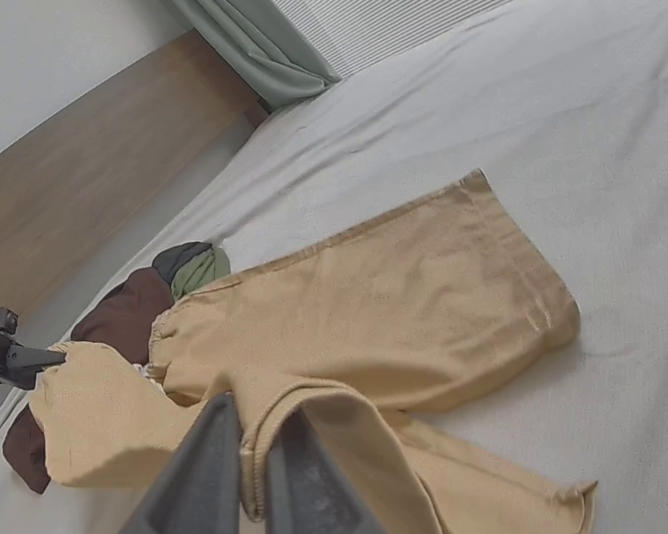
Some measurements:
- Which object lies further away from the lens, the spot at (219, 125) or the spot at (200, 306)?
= spot at (219, 125)
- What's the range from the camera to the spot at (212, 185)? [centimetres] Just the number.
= 106.7
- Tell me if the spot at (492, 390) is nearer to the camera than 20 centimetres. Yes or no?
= no
